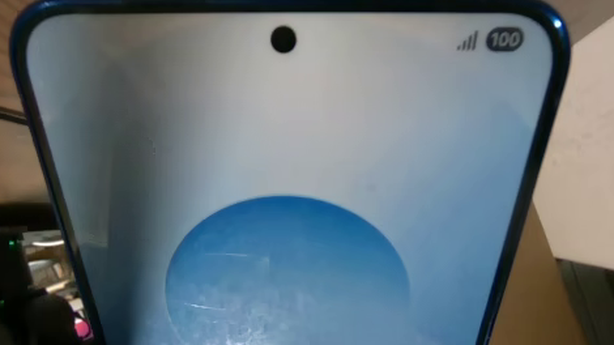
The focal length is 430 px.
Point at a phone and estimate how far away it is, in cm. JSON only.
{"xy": [290, 139], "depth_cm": 6.6}
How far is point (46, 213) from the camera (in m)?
0.50
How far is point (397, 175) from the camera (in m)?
0.07
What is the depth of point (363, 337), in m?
0.08
